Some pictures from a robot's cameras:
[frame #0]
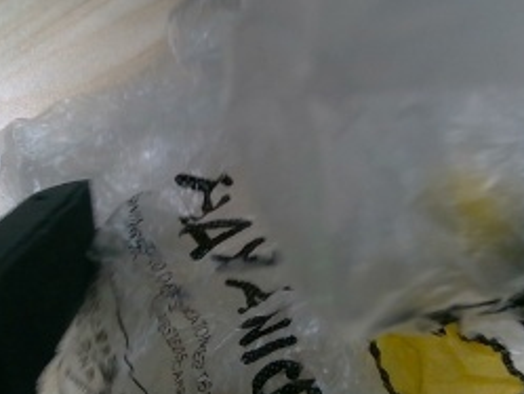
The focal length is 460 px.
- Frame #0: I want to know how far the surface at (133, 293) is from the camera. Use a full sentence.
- The distance between the lens and the surface at (133, 293) is 8.3 cm.
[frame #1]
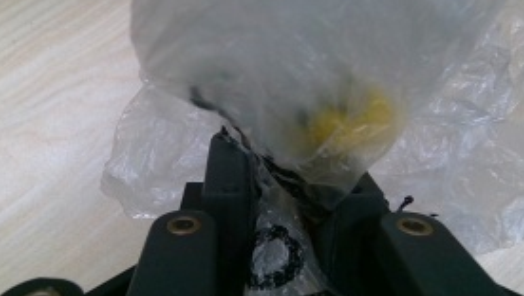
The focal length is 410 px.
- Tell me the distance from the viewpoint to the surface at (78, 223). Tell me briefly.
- The depth of the surface at (78, 223) is 16.2 cm.
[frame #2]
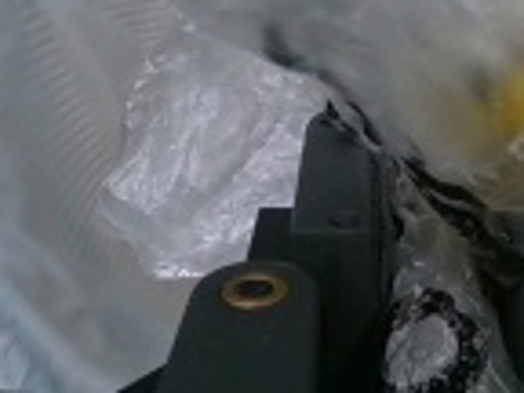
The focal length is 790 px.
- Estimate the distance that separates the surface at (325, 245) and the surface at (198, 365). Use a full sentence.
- Going straight from the surface at (325, 245) to the surface at (198, 365) covers 2.2 cm.
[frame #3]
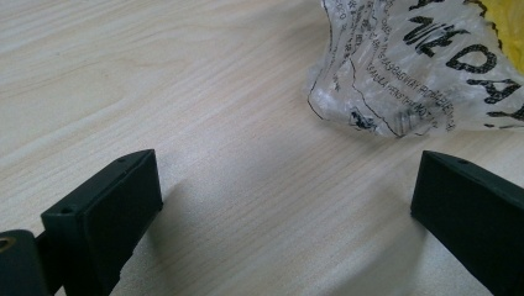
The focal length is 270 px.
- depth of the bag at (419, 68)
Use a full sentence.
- The distance between the lens and the bag at (419, 68) is 9.2 cm.
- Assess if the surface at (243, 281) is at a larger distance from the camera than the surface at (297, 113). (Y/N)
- N
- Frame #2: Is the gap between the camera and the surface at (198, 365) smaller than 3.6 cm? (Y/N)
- N
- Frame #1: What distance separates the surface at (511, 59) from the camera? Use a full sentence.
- The surface at (511, 59) lies at roughly 18.7 cm from the camera.
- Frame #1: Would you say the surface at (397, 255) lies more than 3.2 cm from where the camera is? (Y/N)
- Y
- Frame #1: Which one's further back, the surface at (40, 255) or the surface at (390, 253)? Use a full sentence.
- Between the surface at (390, 253) and the surface at (40, 255), the one that lies farther from the camera is the surface at (40, 255).
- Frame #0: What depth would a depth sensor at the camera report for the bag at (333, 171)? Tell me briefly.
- The bag at (333, 171) is at a depth of 9.6 cm.
